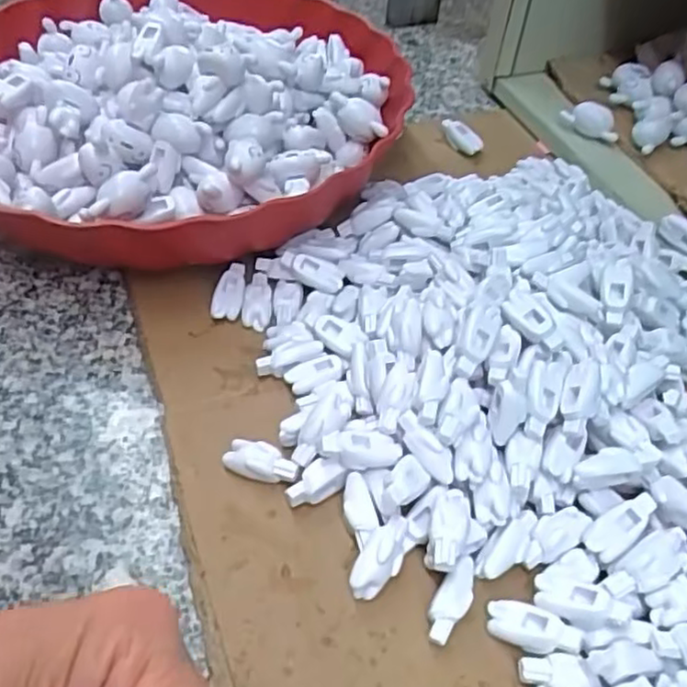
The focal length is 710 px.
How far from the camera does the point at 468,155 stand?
1.351 ft

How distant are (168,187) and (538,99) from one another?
263 millimetres

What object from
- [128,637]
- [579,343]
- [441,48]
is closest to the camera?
[128,637]

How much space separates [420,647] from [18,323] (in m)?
0.214

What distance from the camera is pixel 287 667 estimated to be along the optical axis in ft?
0.716

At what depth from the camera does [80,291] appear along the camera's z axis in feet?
1.063

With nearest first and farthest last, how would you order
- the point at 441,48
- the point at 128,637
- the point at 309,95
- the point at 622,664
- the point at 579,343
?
the point at 128,637, the point at 622,664, the point at 579,343, the point at 309,95, the point at 441,48

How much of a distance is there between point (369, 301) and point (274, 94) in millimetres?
115

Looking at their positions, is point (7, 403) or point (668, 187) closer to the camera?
point (7, 403)

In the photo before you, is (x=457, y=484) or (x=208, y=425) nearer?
(x=457, y=484)

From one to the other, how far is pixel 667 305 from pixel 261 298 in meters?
0.175

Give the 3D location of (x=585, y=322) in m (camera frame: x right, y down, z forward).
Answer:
(0.099, -0.008, 0.287)

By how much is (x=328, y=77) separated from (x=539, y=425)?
220 millimetres

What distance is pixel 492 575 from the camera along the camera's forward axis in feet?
0.762

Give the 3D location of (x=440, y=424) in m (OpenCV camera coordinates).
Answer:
(0.034, 0.029, 0.250)

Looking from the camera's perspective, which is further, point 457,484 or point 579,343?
point 579,343

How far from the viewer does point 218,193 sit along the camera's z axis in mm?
309

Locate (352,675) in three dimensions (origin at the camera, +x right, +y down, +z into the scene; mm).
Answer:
(3, 103, 218)

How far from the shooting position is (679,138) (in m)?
0.396

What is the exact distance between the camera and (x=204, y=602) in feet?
0.762

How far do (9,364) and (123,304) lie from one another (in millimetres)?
54

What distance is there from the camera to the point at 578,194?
0.371 metres

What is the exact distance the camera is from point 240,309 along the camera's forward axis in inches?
12.26
